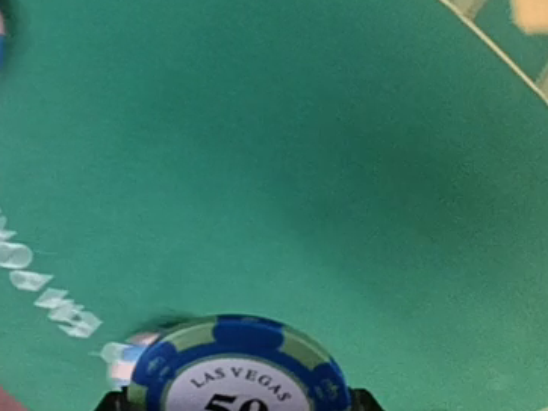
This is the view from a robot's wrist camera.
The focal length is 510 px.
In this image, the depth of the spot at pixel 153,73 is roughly 6.1 in.
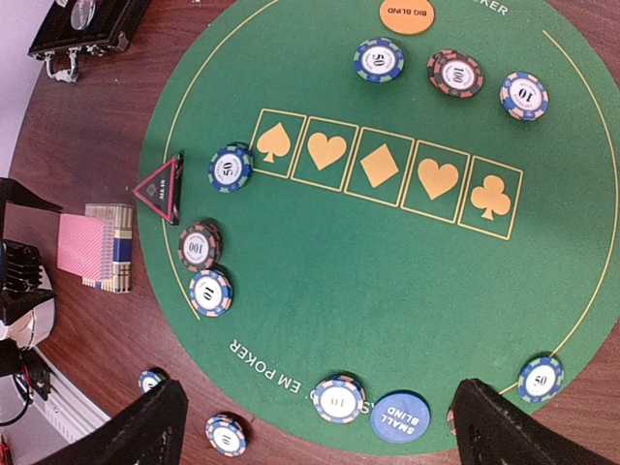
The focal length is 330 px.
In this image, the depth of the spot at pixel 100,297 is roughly 12.6 in.
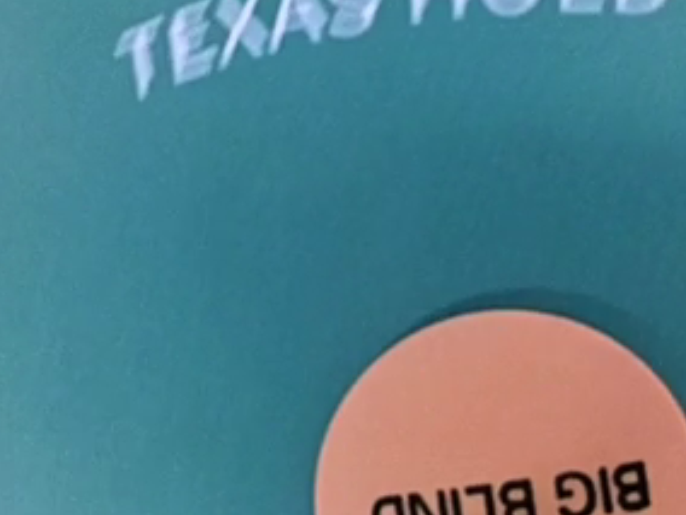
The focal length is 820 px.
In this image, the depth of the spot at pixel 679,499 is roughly 3.5 in.
